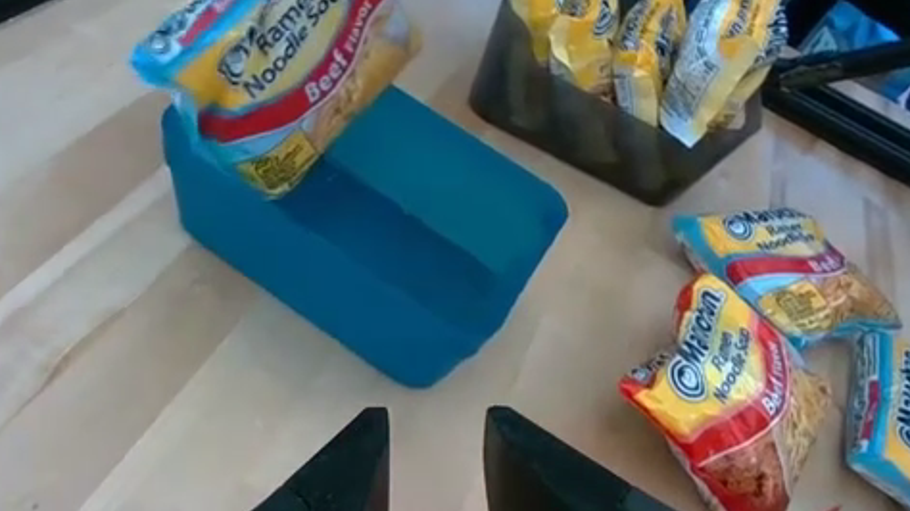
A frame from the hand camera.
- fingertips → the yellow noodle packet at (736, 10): 42.7 centimeters
